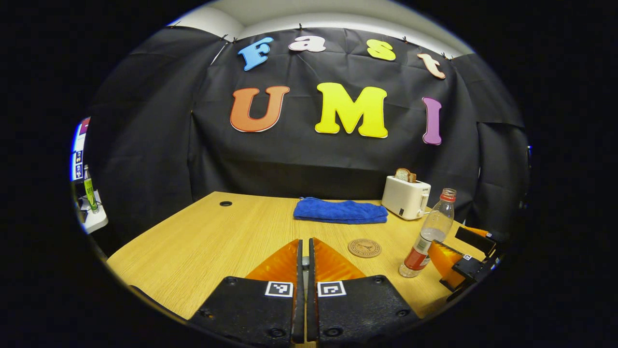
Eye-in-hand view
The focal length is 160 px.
Input: Determine whether the spot at pixel column 372, row 180 is positioned at a distance of less than 10 inches from the camera.
Output: no
Input: I'd like the distance from the camera to the white toaster at pixel column 406, row 197. Give it in inches.
Output: about 18.8 inches
Input: How far is the white toaster at pixel column 406, row 197 away from the folded blue cloth at pixel column 340, row 211 (inches)?
Output: about 10.0 inches
Input: How far back from the lens is the coaster at pixel column 365, row 248 (inches)?
Output: about 13.1 inches
Input: Say the depth of the folded blue cloth at pixel column 340, row 211. Give it in inches.
Output: about 20.2 inches
Input: i need the depth for the spot at pixel column 329, row 184
Give it in inches.
Output: about 26.9 inches
Input: is the spot at pixel column 220, row 194 further away than 20 inches from cam
Output: yes
